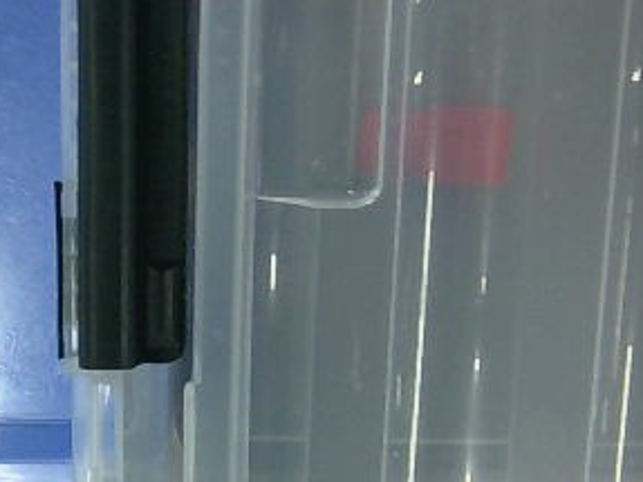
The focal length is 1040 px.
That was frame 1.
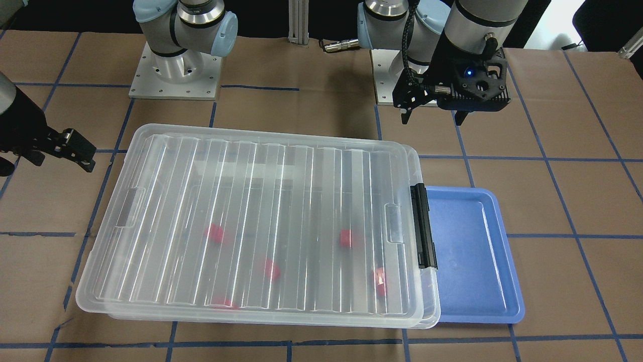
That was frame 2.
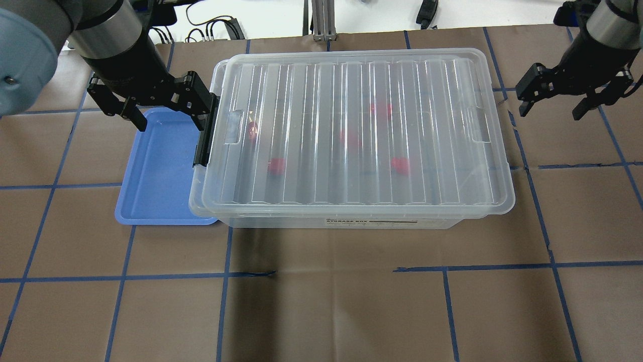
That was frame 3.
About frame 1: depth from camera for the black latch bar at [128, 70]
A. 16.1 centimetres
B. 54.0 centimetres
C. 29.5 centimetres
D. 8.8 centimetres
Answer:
C
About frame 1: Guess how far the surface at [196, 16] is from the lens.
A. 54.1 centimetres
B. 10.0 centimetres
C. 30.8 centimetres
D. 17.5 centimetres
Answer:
C
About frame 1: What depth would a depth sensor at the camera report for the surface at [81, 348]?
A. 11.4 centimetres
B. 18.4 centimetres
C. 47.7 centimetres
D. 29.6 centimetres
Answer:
D
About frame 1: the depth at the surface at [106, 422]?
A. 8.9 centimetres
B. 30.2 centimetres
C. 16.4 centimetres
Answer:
B
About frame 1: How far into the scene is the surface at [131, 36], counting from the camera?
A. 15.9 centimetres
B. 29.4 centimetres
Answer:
B
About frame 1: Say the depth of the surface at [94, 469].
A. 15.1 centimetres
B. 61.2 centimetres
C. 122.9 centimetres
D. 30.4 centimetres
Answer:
D
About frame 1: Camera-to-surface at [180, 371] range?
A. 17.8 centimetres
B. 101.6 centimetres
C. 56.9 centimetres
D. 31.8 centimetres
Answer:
D
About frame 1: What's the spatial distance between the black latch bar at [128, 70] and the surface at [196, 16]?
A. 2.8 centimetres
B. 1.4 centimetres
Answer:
A
